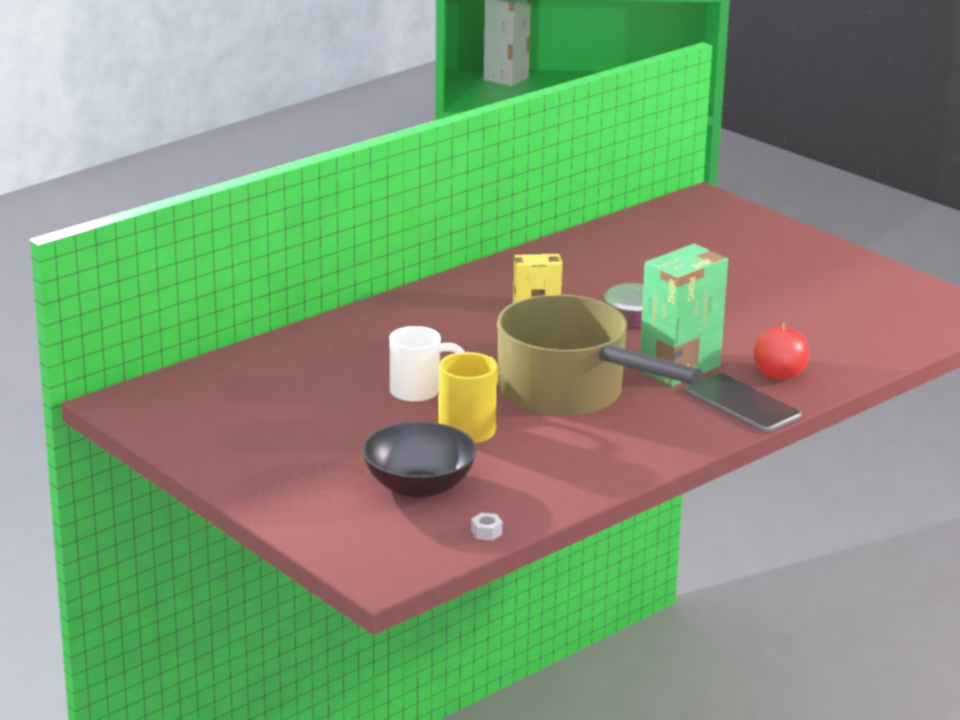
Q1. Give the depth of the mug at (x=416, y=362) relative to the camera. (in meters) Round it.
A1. 3.0

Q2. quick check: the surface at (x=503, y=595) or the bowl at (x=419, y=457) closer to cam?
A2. bowl at (x=419, y=457)

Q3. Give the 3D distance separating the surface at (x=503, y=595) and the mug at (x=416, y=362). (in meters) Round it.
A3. 0.9

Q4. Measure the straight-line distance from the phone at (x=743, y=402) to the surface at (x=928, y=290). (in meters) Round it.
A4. 0.5

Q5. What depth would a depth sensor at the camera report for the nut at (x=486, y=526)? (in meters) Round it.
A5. 2.7

